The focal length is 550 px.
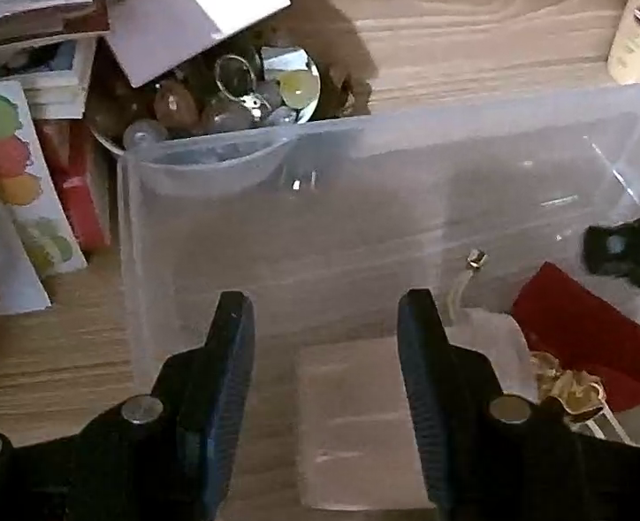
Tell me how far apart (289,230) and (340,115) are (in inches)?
3.49

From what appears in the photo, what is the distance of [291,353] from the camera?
21.8cm

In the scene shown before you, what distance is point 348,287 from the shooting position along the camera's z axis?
0.238m

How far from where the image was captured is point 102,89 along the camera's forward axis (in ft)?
0.669

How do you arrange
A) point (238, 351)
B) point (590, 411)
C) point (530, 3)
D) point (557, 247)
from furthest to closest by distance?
1. point (530, 3)
2. point (557, 247)
3. point (590, 411)
4. point (238, 351)

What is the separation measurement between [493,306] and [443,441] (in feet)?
0.548

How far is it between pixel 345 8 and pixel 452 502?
0.904ft

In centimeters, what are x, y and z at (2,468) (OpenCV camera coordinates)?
(-4.8, 3.4, 6.9)

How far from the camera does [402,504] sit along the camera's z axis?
0.449 feet

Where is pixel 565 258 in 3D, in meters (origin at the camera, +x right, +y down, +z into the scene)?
(0.122, 0.002, 0.253)

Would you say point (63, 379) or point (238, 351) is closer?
point (238, 351)

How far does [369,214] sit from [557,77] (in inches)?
8.31

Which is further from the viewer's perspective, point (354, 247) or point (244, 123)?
point (354, 247)

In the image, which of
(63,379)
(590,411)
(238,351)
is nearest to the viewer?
(238,351)

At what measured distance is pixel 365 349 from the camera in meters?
0.166

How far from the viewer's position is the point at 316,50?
0.978ft

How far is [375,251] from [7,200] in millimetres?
159

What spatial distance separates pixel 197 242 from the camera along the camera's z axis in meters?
0.242

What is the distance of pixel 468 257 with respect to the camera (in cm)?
25.0

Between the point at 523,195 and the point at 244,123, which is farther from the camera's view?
the point at 523,195

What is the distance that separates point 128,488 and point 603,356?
188 mm

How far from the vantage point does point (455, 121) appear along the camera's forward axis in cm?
20.6

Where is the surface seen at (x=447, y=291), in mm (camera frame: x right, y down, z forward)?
(57, 15, 239)
